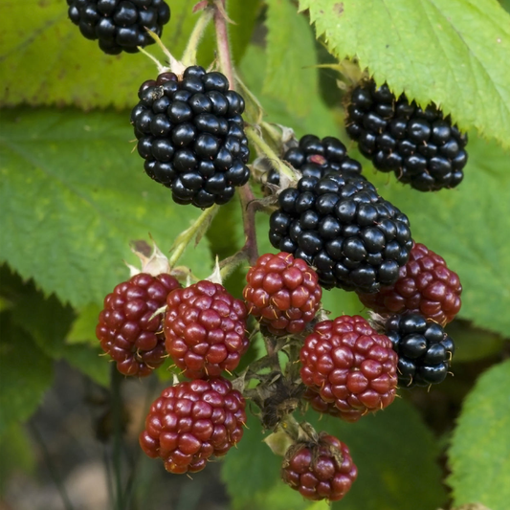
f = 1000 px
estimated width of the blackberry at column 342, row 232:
0.018 metres
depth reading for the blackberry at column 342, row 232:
0.170 metres
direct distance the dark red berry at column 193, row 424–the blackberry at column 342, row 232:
0.041 metres
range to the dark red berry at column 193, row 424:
0.163 metres
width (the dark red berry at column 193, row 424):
0.018 metres
